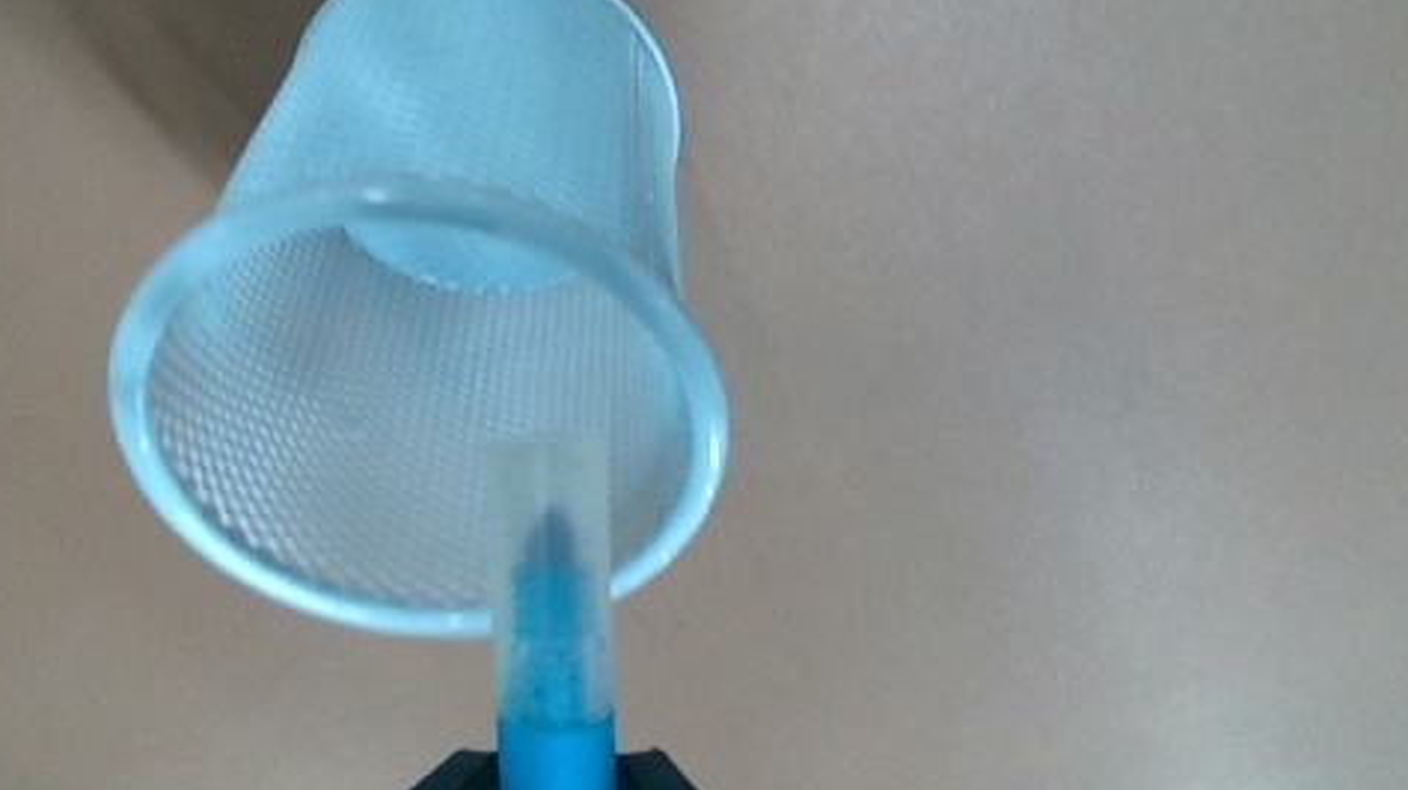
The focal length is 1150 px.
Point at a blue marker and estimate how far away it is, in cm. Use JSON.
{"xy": [553, 491], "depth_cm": 14.3}
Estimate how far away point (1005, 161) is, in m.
0.24
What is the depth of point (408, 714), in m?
0.38
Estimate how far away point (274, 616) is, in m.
0.34
